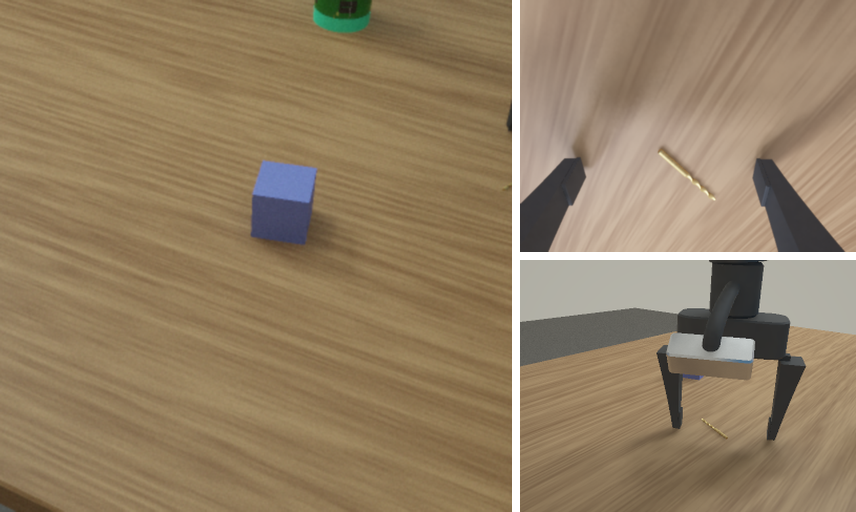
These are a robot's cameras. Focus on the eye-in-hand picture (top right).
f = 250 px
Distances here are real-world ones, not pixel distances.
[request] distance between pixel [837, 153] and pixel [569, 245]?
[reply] 0.211 meters
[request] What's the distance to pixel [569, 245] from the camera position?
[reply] 0.203 meters
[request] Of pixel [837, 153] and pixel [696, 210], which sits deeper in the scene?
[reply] pixel [696, 210]
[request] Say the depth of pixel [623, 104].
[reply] 0.129 meters
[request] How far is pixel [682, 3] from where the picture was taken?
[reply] 0.103 meters
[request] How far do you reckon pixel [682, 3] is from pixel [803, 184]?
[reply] 0.135 meters
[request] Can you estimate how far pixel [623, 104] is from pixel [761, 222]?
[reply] 0.137 meters
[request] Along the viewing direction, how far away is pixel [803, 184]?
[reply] 0.166 meters
